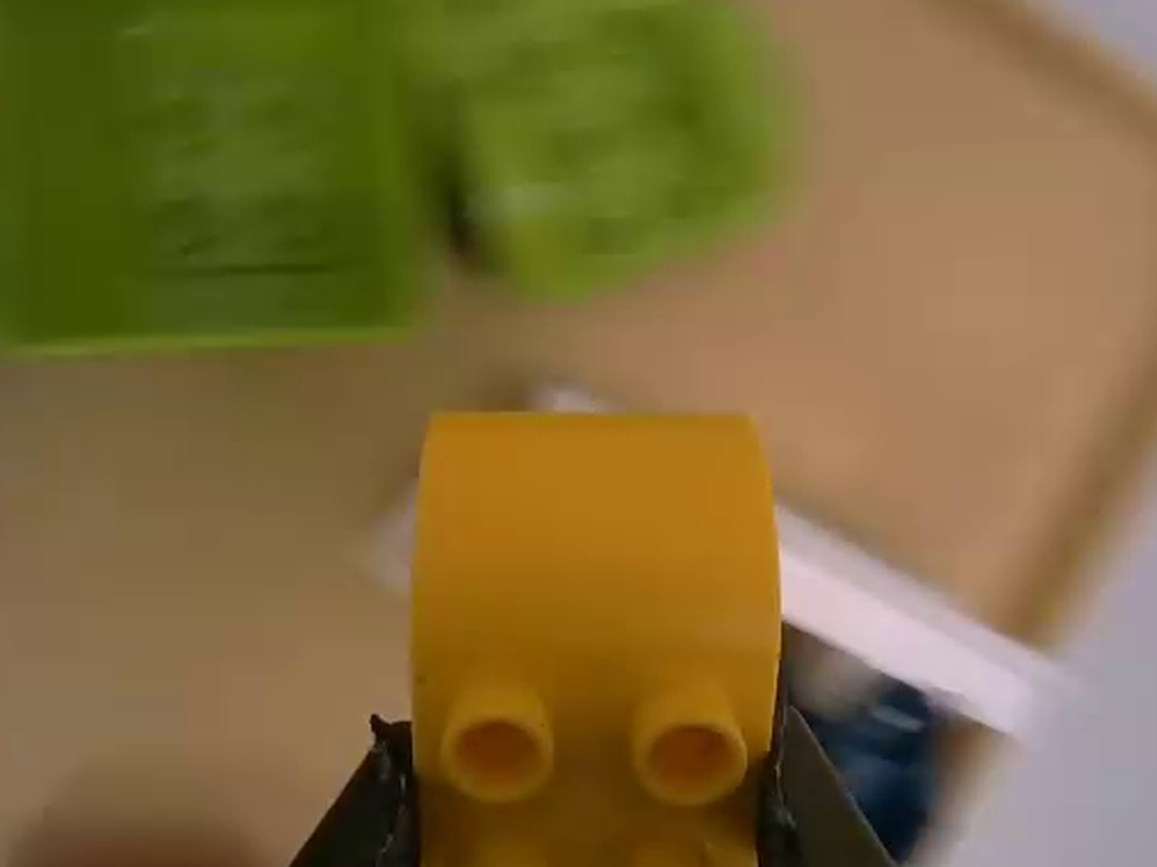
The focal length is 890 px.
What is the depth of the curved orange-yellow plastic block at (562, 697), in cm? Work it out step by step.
Physical span ≈ 2.9 cm
Edges: (414, 695), (773, 700)
Span in the image = √((773 - 414)² + (700 - 695)²) = 359 px
Depth = focal length · physical span / span in the image = 890 · 2.9 / 359 = 7.2 cm
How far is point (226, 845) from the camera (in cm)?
17.3
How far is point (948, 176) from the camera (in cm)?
17.1
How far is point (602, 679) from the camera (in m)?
0.072
